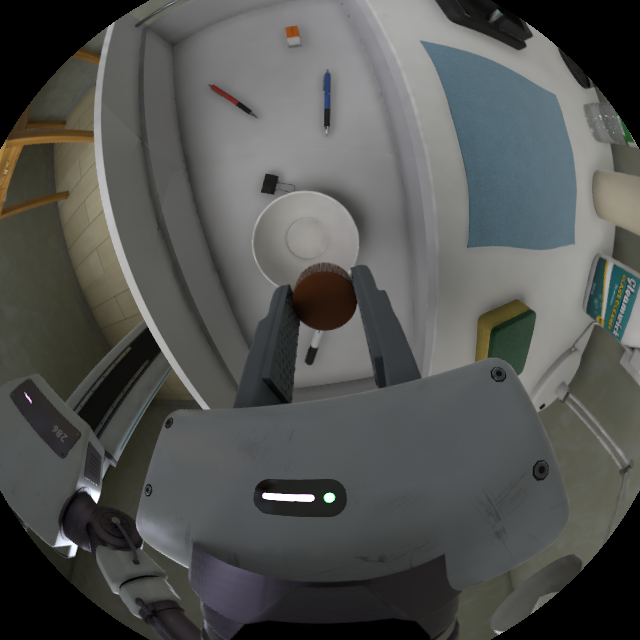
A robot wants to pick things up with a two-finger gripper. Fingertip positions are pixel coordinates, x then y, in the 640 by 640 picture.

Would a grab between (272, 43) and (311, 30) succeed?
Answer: Yes

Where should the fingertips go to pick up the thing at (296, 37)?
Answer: [[281, 38], [305, 35]]

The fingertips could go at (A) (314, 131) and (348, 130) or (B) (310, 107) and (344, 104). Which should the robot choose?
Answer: B

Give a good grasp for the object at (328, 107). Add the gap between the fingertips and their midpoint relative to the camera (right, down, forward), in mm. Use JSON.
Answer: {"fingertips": [[317, 100], [338, 101]], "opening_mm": 33, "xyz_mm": [12, -346, 221]}

